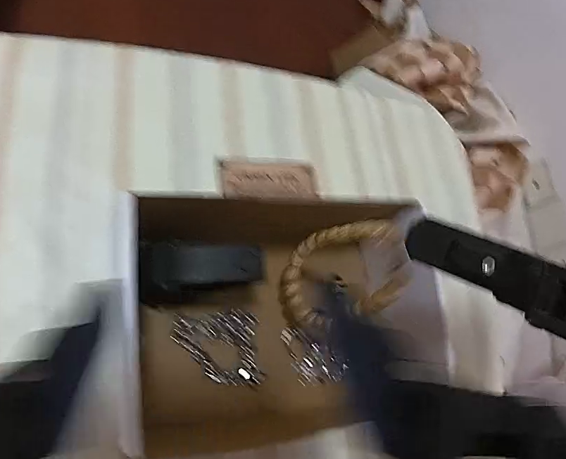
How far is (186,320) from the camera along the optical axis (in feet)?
0.818

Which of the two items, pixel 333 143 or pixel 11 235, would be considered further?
pixel 333 143

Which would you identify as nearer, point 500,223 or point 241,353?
point 241,353

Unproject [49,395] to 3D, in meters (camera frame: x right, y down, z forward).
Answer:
(-0.046, 0.036, 0.074)

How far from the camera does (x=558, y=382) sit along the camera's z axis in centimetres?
71.1

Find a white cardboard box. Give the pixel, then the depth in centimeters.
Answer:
(124, 261), 17.7 centimeters

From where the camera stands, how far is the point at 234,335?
0.852 feet

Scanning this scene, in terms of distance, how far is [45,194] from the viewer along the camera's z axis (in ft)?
0.767

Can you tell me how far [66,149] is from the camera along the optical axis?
24.6 cm

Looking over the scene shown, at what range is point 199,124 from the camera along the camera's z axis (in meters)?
0.293

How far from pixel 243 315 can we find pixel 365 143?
0.178 m

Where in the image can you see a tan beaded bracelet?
(300, 274)

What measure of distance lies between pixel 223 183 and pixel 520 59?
0.809m

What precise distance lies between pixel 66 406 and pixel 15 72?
26.0cm

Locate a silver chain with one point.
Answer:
(219, 348)

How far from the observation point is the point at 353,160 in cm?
34.3

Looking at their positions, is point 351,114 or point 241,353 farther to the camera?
point 351,114

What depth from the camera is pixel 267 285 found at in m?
0.278

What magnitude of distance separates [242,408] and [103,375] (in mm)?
85

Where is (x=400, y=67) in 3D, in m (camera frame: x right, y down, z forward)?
(0.218, -0.282, 0.715)
